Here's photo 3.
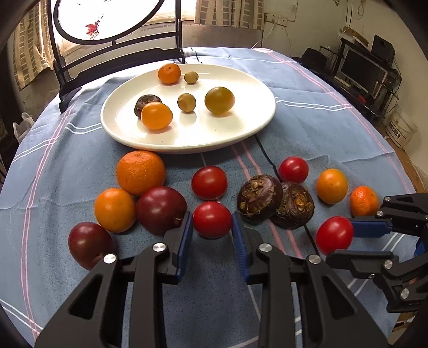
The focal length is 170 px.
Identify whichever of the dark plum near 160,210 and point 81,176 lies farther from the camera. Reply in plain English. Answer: I'd go with point 81,176.
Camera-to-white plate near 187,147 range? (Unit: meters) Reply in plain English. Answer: About 0.138 m.
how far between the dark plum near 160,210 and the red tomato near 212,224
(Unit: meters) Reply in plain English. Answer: approx 0.036 m
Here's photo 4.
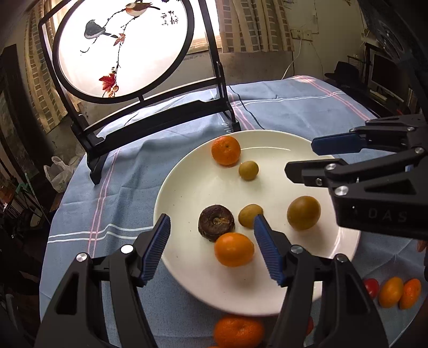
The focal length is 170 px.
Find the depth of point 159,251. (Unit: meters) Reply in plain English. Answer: About 0.092 m from the camera.
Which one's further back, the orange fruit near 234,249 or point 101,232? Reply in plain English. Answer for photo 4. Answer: That's point 101,232.
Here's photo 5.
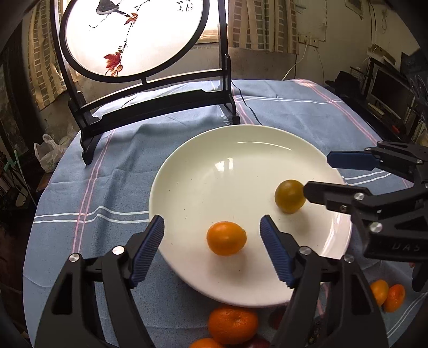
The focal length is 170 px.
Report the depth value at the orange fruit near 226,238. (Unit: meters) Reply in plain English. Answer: 0.142 m.
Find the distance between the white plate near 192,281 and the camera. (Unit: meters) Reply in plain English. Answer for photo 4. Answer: Depth: 0.133 m.
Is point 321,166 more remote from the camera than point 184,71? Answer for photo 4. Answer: No
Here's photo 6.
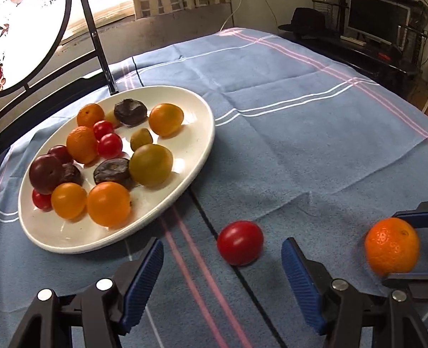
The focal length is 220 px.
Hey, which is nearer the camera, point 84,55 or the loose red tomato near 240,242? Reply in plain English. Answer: The loose red tomato near 240,242 is closest.
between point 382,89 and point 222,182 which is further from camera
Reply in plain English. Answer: Point 382,89 lies farther out.
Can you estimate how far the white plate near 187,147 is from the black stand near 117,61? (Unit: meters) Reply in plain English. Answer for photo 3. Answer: Around 0.388 m, point to point.
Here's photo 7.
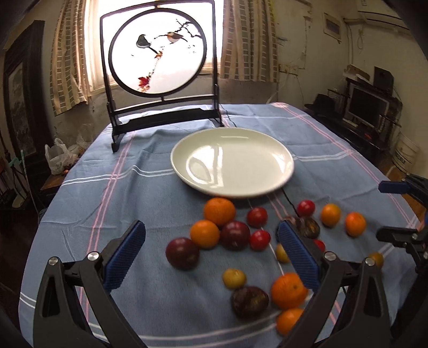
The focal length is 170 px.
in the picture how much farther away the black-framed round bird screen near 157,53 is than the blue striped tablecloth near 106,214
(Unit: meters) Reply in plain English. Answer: By about 0.116 m.
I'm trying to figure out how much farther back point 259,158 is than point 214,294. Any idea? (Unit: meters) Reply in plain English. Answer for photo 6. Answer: Roughly 0.079 m farther from the camera.
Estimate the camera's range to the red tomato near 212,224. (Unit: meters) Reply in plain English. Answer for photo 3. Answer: It's about 0.109 m away.
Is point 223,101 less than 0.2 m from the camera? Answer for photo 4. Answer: No
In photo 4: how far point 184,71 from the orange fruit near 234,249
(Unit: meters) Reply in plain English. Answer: Close to 1.001 m.
